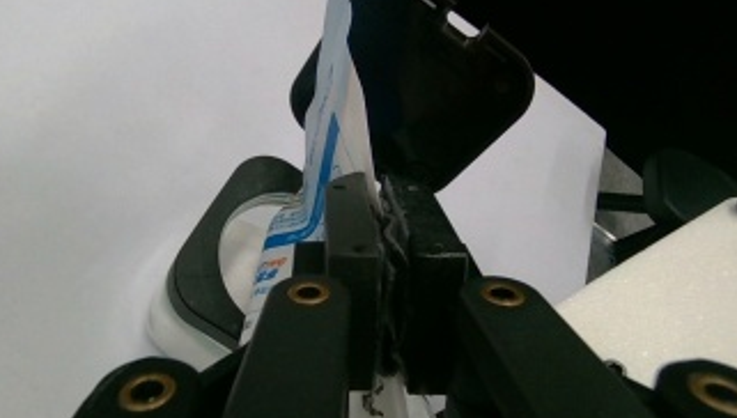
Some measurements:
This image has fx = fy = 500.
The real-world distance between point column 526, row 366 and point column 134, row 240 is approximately 220 mm.
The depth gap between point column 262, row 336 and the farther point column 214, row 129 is 220 mm.
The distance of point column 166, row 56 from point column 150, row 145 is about 65 mm.
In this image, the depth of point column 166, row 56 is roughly 291 mm.
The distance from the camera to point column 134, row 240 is 237 mm.
